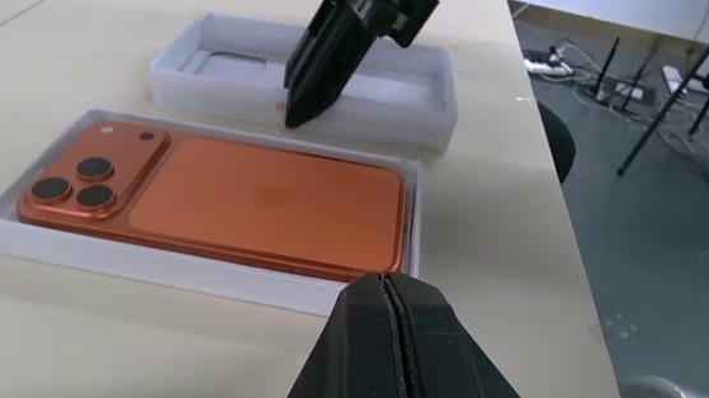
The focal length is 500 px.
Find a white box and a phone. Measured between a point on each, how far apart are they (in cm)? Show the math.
White box: pixel (230, 280), depth: about 19.6 cm
Phone: pixel (179, 192), depth: about 21.6 cm
Gap in the image plane: about 4.5 cm
Depth gap = 21.6 - 19.6 = 2.0 cm
Straight-line distance = sqrt(gap in the image plane^2 + depth gap^2) = sqrt(4.5^2 + 2.0^2) = 4.9 cm
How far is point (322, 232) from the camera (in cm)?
20.7
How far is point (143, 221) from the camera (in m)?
0.201
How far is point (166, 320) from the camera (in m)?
0.189
